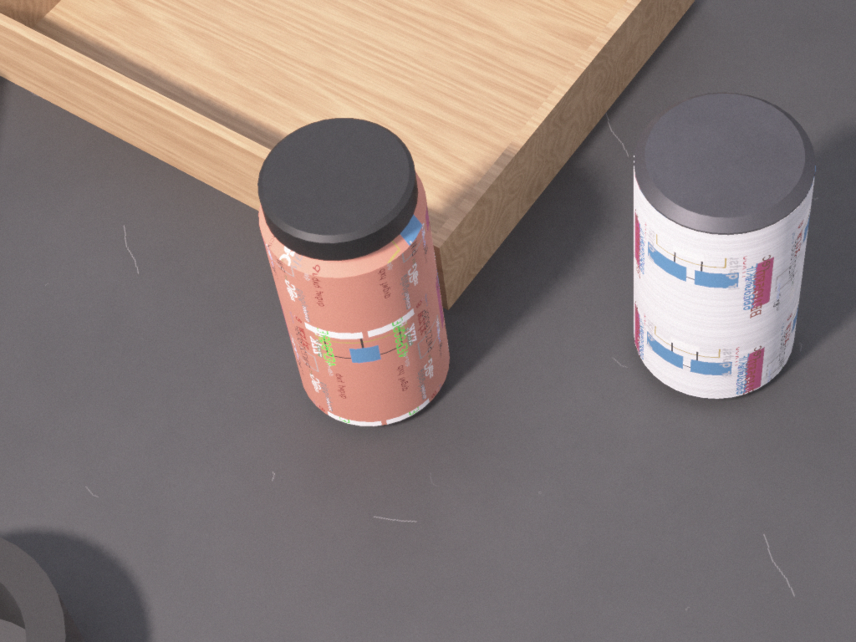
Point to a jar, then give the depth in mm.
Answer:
[354,269], 692 mm

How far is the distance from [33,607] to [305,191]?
0.183m

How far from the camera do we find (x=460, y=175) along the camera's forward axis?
0.852 meters

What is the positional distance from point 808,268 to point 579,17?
175 millimetres

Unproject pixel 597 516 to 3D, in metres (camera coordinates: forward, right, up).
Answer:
(0.754, 0.067, -0.077)

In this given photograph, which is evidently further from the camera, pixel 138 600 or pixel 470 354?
pixel 470 354

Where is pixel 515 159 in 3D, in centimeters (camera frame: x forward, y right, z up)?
(80.4, 3.7, 6.8)

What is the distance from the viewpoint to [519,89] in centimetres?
87.7

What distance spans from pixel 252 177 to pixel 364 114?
72mm

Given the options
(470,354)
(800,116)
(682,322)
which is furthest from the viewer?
(800,116)

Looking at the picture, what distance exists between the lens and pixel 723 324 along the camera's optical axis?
0.729m

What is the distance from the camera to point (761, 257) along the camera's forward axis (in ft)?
2.283

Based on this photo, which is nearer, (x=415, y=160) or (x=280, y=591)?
(x=280, y=591)

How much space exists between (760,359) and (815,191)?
11.2 centimetres

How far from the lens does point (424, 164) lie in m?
0.858

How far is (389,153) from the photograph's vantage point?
0.697 metres

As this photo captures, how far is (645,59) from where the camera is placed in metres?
0.882

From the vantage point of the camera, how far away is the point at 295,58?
2.953ft
